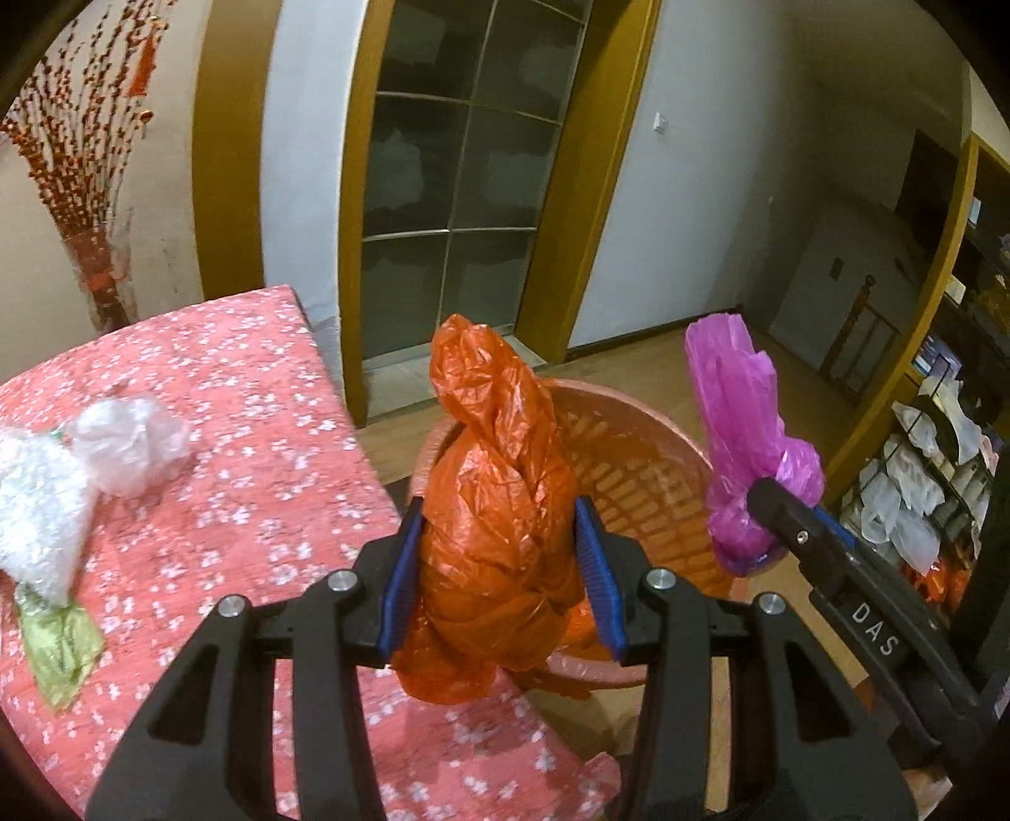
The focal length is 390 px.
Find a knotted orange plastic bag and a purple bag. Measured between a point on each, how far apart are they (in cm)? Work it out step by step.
Knotted orange plastic bag: at (499, 571), depth: about 9.4 cm
Purple bag: at (734, 380), depth: about 12.9 cm
Difference in the image plane: about 10.4 cm
Depth difference = 12.9 - 9.4 = 3.5 cm
Distance = sqrt(difference in the image plane^2 + depth difference^2) = sqrt(10.4^2 + 3.5^2) = 11.0 cm
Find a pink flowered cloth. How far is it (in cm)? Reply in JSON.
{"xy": [278, 503], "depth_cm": 20.8}
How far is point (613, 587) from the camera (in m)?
0.075
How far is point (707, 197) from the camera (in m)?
1.729
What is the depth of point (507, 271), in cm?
163.2
